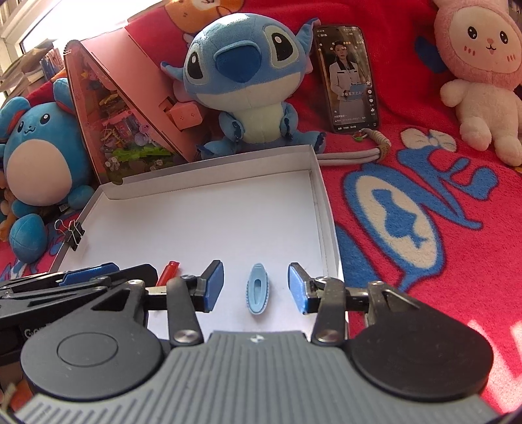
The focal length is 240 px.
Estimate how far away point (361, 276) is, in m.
0.175
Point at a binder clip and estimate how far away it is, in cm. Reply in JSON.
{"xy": [75, 231], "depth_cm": 24.8}
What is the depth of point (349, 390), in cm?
3.6
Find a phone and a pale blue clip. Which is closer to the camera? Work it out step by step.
Phone: at (339, 46), depth: about 27.7 cm
Pale blue clip: at (258, 290), depth: about 17.9 cm
Comparison: 17.9 < 27.7
Answer: pale blue clip
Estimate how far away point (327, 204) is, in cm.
19.0
